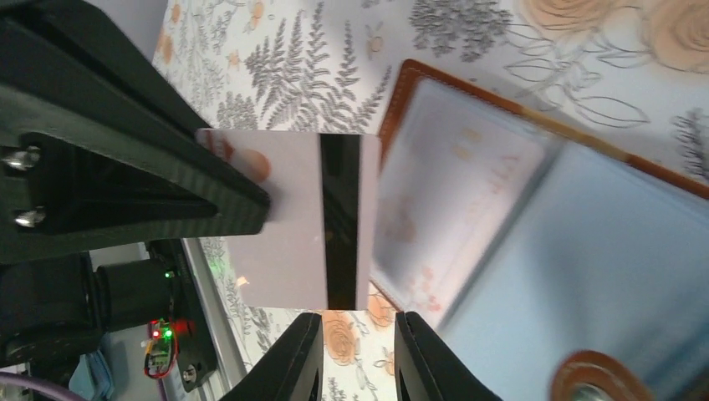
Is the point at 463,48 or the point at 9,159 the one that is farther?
the point at 463,48

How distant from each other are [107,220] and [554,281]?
144mm

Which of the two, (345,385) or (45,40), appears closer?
(45,40)

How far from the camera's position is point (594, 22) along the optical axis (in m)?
0.117

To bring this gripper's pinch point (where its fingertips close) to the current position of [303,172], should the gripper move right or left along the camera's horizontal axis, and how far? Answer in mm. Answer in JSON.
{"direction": "left", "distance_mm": 18}

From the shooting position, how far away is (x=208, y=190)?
0.107 m

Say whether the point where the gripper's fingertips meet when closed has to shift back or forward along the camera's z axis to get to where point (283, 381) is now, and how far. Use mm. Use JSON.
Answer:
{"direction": "back", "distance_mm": 36}

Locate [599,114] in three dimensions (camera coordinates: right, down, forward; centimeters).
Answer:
(8.0, -2.9, 11.6)

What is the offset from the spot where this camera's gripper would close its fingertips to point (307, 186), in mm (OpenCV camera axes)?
(-18, -39, 20)

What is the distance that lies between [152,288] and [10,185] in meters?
0.268

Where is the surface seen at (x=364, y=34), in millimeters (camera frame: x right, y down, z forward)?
(5, -88, 187)

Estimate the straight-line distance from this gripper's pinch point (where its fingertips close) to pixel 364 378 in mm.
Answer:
117

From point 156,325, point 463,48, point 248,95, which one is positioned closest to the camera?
point 463,48

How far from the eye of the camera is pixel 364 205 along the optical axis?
11.8cm

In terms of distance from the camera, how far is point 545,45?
127 millimetres

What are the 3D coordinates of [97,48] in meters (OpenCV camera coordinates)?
(-0.070, -0.042, 0.097)

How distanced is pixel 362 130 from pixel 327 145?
0.087 m

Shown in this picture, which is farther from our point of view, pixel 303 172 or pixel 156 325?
pixel 156 325

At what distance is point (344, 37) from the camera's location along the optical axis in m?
0.197

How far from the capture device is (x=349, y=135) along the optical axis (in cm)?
10.5

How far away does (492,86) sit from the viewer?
0.141 metres

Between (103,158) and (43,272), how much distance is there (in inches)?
9.01

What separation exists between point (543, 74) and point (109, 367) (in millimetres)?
733

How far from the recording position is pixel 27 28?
92 millimetres

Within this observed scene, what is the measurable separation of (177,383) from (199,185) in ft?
1.182

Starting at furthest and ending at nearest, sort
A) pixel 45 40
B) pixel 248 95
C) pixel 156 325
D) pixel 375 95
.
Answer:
pixel 156 325 > pixel 248 95 > pixel 375 95 > pixel 45 40

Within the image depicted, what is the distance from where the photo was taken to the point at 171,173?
101 mm
